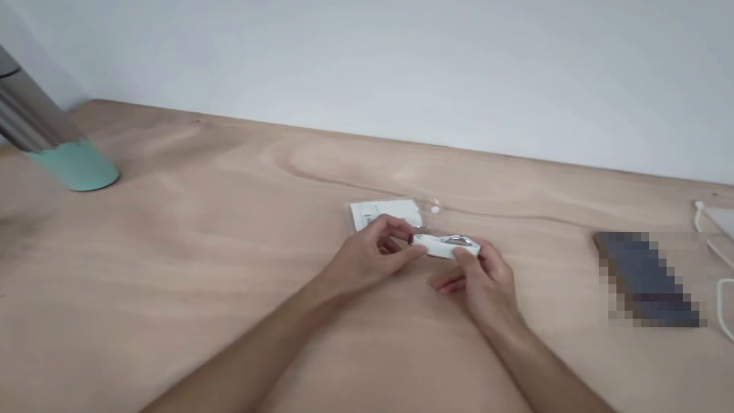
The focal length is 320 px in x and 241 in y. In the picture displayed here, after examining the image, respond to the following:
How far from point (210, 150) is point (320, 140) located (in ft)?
0.61

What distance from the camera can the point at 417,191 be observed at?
50.3 centimetres

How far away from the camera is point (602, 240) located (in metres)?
0.45

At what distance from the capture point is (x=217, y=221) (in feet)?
1.43

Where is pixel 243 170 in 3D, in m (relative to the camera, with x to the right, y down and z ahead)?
(-0.194, -0.075, 0.519)

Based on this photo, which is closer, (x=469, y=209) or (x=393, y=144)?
(x=469, y=209)

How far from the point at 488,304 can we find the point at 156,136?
1.983 ft

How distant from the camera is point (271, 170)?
1.721ft

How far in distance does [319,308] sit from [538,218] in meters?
0.37

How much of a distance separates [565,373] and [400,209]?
283 mm

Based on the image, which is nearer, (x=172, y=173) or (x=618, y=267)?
(x=618, y=267)

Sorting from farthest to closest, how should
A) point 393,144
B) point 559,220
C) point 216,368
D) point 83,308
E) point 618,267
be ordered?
point 393,144
point 559,220
point 618,267
point 83,308
point 216,368

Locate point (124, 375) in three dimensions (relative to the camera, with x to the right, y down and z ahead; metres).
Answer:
(-0.219, 0.203, 0.303)

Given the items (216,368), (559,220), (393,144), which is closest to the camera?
(216,368)

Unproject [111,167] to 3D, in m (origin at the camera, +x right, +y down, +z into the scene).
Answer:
(-0.358, -0.072, 0.469)

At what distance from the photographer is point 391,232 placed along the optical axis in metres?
0.39

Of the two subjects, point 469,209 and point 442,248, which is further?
point 469,209

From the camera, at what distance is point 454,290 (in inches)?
14.49

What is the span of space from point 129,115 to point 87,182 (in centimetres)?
23.7

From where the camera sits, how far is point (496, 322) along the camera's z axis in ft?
1.01

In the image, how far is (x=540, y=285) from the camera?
1.326 feet

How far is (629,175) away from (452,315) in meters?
0.52

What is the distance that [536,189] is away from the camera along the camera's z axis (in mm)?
528
